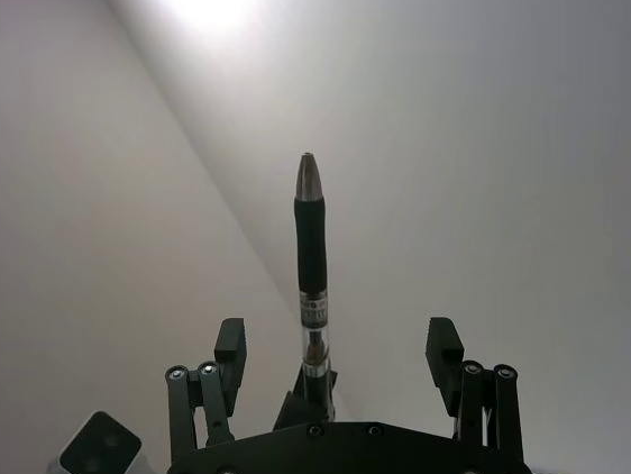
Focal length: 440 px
* **more distant of the spot at pixel (100, 420) / the spot at pixel (552, 316):** spot at pixel (552, 316)
* **viewer distance to the spot at pixel (331, 140) (centimeters):** 63.3
* **the spot at pixel (61, 126) depth beyond the spot at pixel (584, 429) (centimeters):** 18.3
